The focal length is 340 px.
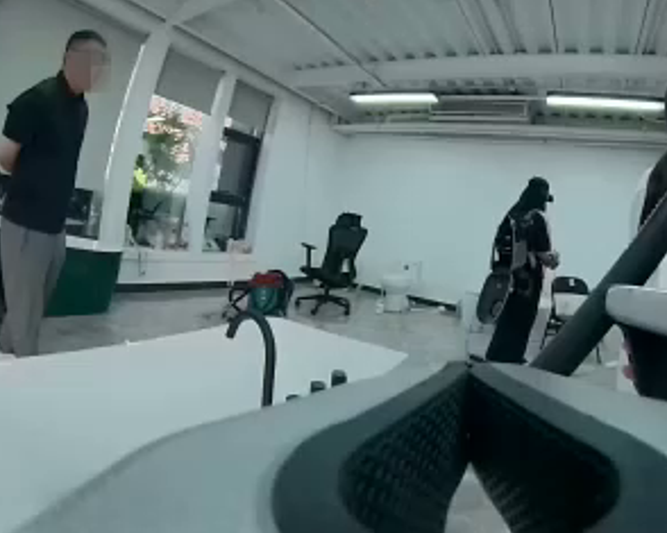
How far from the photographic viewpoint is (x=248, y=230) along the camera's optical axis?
4.824m

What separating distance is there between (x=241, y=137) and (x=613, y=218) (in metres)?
4.845

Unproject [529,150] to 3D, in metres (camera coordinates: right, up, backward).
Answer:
(2.418, 1.435, -3.630)

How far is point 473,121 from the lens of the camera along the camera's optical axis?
12.436 ft

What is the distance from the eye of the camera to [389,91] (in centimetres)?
353.6

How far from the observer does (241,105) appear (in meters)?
4.281

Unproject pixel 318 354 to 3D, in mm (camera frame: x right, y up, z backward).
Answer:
(-71, -382, -1551)

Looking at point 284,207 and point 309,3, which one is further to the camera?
point 284,207

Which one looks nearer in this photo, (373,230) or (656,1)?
(656,1)

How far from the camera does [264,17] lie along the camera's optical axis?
2.932 meters

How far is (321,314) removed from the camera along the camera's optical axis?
407.0cm

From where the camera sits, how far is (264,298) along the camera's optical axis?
3504 mm

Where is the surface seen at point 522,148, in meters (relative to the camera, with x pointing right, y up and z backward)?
(2.348, 1.478, -3.683)

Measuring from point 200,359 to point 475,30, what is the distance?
2.976 metres

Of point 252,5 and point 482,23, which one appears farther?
point 252,5

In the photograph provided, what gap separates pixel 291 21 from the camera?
2933 mm

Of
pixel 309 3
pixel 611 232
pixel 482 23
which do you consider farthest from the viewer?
pixel 611 232

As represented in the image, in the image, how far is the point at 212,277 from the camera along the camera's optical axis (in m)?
4.357

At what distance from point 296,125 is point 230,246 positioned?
1.897m

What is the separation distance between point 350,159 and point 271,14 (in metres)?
2.713

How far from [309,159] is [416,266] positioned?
2239mm

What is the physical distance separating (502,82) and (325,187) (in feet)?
10.309

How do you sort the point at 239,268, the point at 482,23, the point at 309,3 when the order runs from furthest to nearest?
1. the point at 239,268
2. the point at 309,3
3. the point at 482,23
